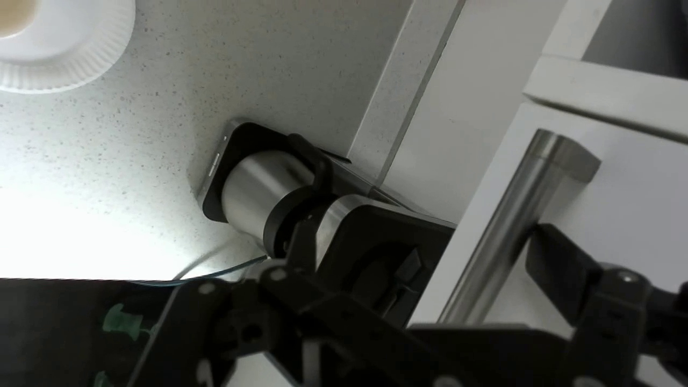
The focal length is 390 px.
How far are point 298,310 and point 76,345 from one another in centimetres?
121.2

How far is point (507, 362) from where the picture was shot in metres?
0.085

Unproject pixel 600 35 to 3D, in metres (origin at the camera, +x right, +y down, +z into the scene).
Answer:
(0.112, -0.071, 0.176)

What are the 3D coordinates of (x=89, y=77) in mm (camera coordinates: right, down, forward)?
(-315, -144, 482)

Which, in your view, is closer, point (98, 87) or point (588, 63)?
point (588, 63)

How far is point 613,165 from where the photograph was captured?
0.552ft

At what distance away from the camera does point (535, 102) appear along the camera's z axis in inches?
7.72

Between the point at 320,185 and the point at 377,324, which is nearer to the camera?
the point at 377,324

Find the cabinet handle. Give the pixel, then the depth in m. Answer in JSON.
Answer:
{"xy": [504, 228], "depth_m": 0.160}

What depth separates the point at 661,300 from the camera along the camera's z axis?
4.45 inches

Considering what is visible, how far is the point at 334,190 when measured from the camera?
1.821 feet

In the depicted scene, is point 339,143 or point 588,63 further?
point 339,143

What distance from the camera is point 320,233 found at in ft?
1.356

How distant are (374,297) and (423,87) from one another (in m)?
0.414

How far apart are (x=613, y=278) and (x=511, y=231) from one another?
47 mm

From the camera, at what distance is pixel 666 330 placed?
0.112 m

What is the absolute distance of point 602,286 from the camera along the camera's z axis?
0.111 meters

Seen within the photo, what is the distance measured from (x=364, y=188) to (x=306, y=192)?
107 millimetres
